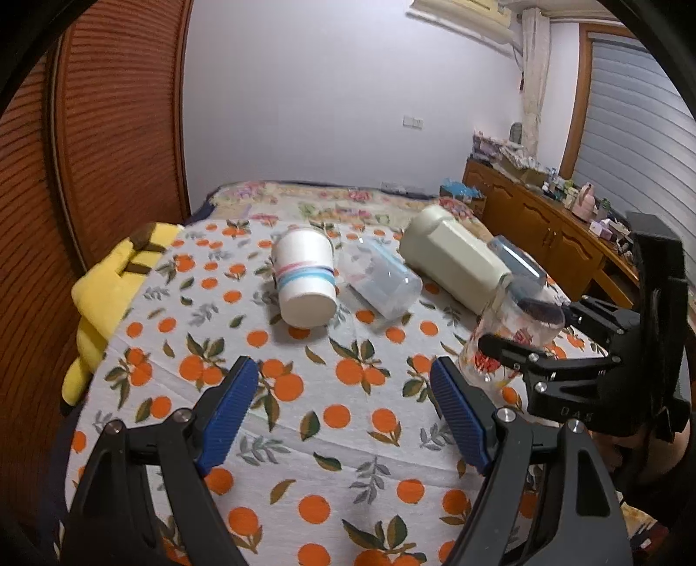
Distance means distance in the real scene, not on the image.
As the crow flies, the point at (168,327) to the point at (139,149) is 81.5 cm.
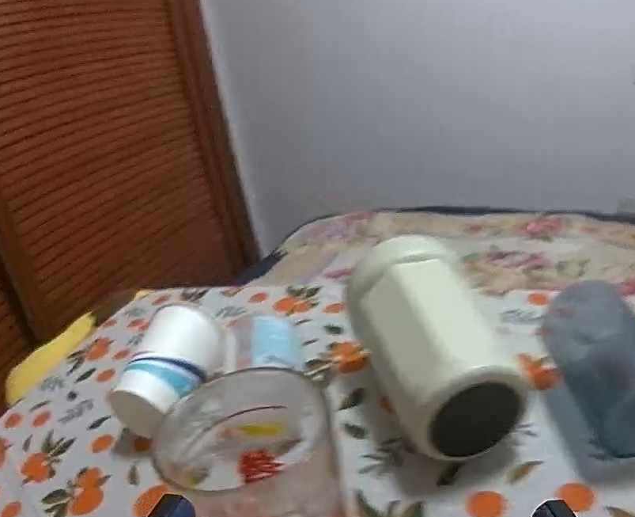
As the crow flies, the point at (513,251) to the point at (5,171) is 111.8 cm.
